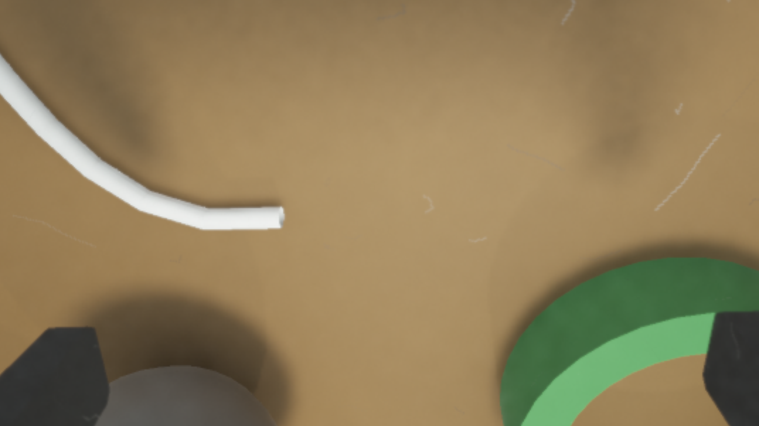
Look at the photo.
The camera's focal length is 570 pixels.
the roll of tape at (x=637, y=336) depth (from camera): 14.4 centimeters
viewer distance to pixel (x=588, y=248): 16.3 centimeters
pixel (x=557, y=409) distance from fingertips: 7.4 centimeters
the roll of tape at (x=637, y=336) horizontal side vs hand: Right
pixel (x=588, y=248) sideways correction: 5.3 centimeters to the right
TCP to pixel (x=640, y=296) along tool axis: 4.4 centimeters
